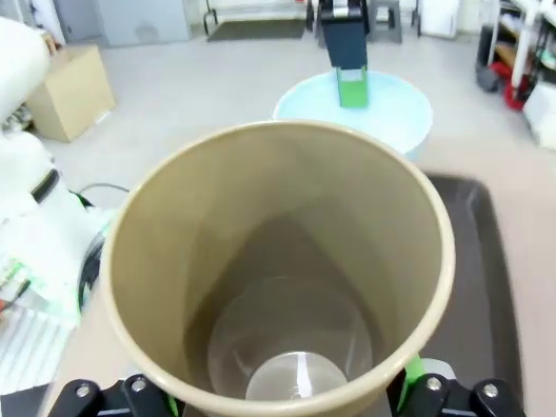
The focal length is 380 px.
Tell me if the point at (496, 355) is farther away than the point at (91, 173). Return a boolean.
false

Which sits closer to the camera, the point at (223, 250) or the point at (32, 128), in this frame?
the point at (223, 250)

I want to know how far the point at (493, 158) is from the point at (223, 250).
49.3 cm

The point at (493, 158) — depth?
49.8 cm

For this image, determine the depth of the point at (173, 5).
318.4 cm

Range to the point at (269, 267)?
16.8 cm

